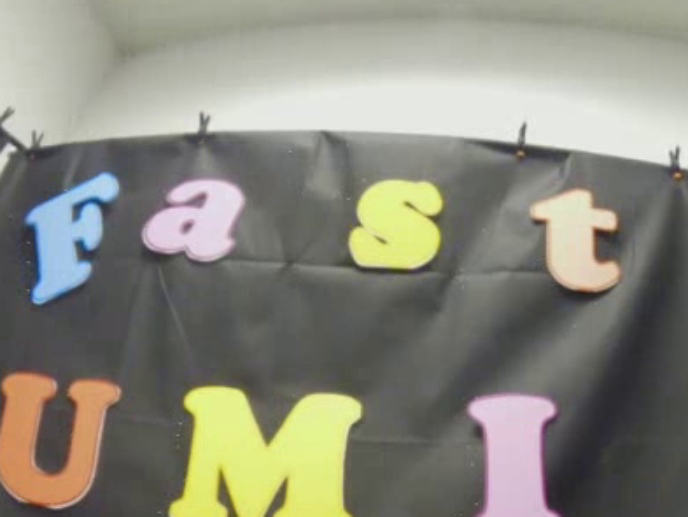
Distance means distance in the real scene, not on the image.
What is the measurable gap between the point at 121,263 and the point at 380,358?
64.8 cm

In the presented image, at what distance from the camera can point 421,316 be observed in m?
1.134

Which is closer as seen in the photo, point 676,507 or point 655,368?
point 676,507

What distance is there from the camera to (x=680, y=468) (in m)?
0.842

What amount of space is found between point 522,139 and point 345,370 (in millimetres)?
810

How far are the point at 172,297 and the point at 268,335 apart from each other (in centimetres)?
25.3

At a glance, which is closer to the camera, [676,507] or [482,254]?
[676,507]

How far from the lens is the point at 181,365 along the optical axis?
1097 millimetres

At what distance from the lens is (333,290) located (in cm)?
116.7

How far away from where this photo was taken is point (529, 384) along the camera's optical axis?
39.73 inches

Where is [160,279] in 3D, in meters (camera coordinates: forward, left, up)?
(1.215, 0.412, -0.032)

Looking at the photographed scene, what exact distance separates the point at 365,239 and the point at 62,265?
0.717 m

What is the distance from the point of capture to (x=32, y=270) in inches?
47.83

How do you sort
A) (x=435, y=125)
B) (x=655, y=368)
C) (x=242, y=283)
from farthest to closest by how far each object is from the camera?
(x=435, y=125)
(x=242, y=283)
(x=655, y=368)

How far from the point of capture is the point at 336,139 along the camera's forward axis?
141.2 cm

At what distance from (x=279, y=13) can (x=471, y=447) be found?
2134 millimetres

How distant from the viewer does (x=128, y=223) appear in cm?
128.7

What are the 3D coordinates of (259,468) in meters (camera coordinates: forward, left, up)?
(0.968, 0.171, -0.422)

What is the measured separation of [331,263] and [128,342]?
1.550 feet

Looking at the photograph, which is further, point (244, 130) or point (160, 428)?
point (244, 130)

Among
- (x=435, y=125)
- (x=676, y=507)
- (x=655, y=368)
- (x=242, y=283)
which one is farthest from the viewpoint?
(x=435, y=125)

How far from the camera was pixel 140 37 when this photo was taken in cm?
229.4

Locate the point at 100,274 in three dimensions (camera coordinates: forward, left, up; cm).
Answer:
(122.2, 56.7, -0.6)
